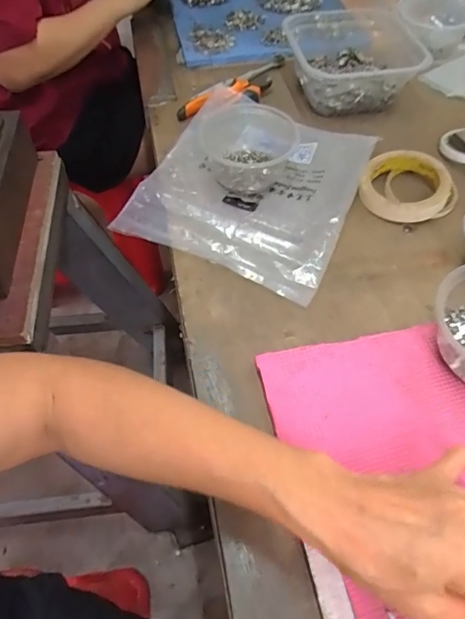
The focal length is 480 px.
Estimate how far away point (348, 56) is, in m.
0.661
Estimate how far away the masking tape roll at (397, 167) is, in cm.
56.0
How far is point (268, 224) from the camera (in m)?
0.553
